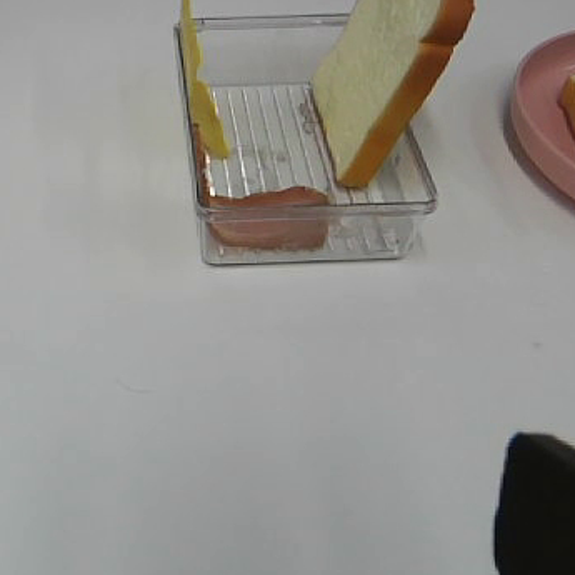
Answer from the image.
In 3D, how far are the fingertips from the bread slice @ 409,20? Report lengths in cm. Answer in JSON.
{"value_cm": 41.0}
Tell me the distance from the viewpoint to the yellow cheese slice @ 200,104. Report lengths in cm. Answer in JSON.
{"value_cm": 52.2}
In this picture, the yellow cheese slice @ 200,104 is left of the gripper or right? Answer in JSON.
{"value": "right"}
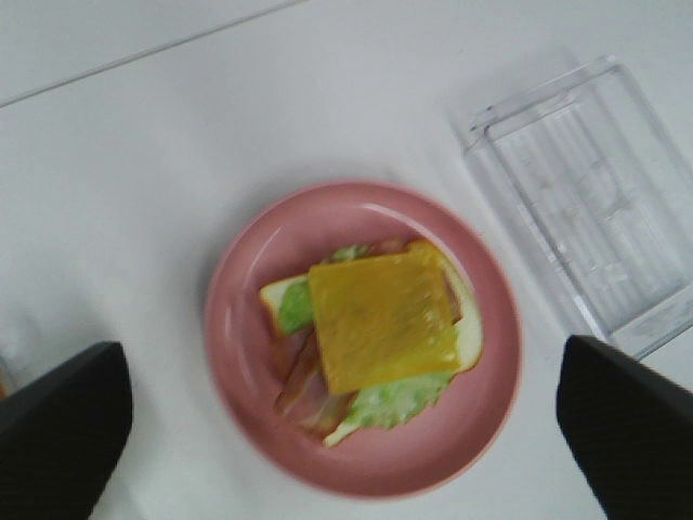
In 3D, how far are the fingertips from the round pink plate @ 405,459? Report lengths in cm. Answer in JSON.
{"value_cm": 25.7}
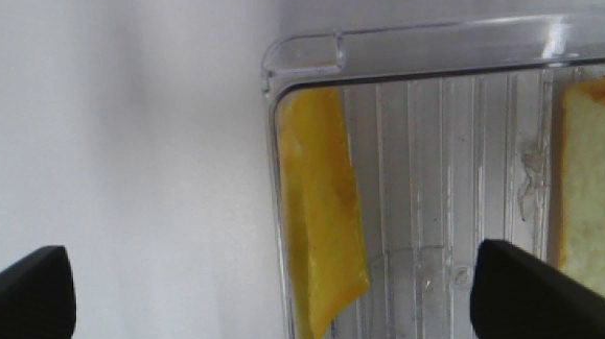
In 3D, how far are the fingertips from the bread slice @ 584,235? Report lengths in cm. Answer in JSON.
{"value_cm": 11.6}
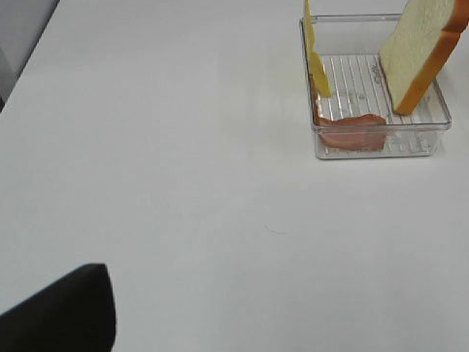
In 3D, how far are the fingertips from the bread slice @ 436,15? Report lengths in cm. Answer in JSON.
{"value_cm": 41.1}
